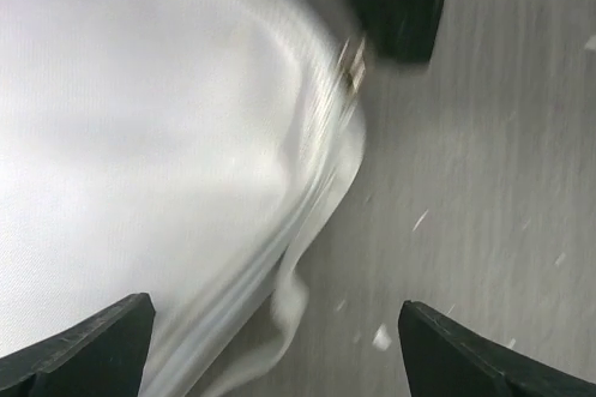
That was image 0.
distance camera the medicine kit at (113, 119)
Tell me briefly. Around 17.4 centimetres.
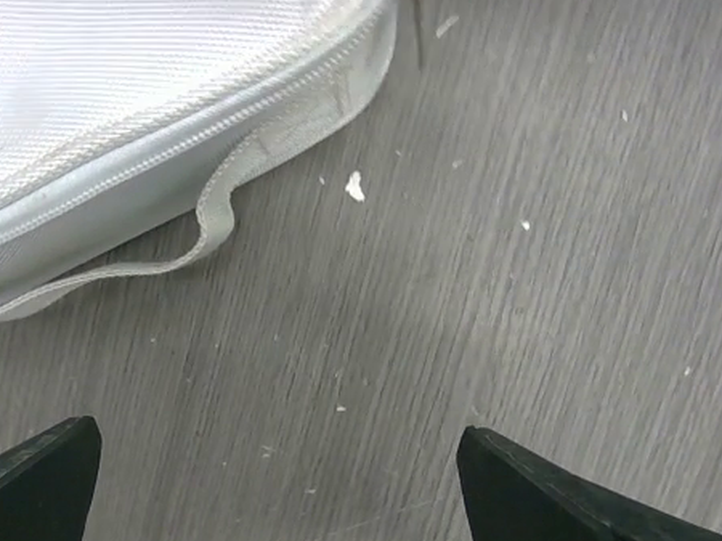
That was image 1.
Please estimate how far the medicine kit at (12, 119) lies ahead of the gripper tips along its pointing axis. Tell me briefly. That'd be 5.9 centimetres.
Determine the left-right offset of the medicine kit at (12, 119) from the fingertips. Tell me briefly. 6.4 centimetres left or so.
